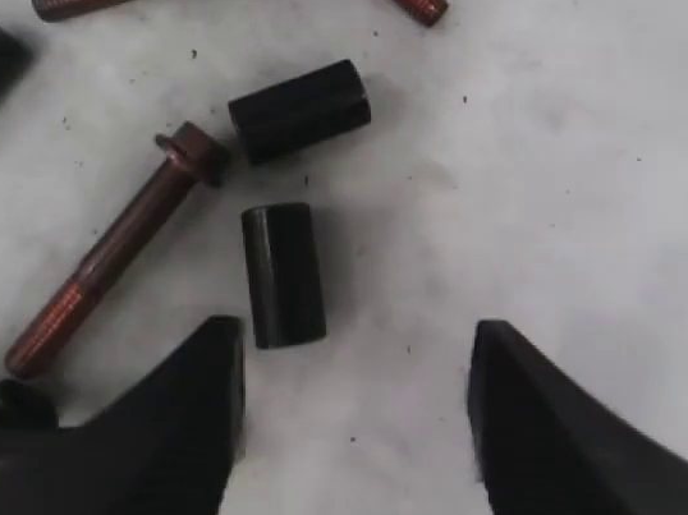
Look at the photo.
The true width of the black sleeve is 1.8 centimetres.
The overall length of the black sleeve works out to 3.4 centimetres.
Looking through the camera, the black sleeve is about 15.6 centimetres away.
